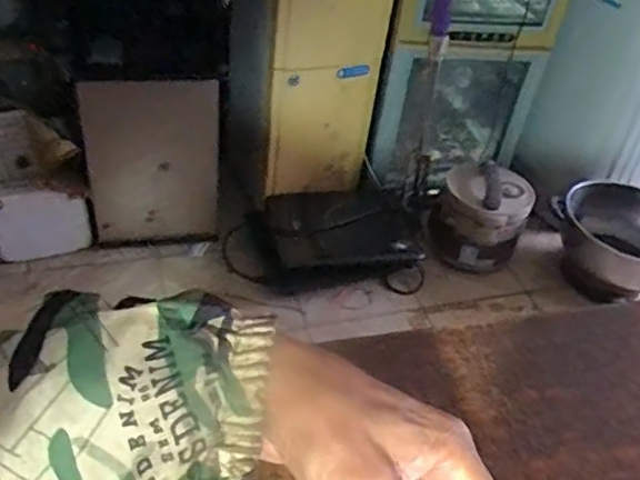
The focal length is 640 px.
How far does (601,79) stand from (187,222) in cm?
105.8

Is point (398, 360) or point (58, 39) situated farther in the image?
point (58, 39)

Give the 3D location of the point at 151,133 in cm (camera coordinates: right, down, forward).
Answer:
(-36.4, -23.0, 138.5)

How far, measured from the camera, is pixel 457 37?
1.414 meters

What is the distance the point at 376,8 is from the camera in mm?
1349

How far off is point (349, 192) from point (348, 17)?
486mm

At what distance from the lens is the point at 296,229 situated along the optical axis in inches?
63.56

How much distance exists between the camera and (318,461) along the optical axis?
25.0 centimetres

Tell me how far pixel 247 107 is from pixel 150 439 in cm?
124.6

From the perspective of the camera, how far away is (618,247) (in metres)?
1.602

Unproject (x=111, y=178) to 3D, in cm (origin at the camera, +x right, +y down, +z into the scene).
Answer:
(-46.0, -13.6, 141.2)

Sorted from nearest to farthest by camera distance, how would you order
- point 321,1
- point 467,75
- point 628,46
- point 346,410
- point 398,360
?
point 346,410 < point 398,360 < point 321,1 < point 628,46 < point 467,75

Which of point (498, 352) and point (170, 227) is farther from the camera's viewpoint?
point (170, 227)

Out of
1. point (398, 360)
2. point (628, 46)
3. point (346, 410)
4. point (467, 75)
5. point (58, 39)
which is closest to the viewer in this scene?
point (346, 410)

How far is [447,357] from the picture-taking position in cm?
40.4

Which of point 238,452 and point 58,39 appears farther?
point 58,39

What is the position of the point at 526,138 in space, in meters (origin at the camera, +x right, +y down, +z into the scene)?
(0.538, -0.265, 1.669)

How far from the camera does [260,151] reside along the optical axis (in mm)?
1519

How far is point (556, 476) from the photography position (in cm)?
35.6

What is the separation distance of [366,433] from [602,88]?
1.532 m

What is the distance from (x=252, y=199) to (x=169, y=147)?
250 millimetres

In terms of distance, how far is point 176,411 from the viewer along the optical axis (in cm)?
25.1

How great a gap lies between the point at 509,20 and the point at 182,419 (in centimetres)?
141.6
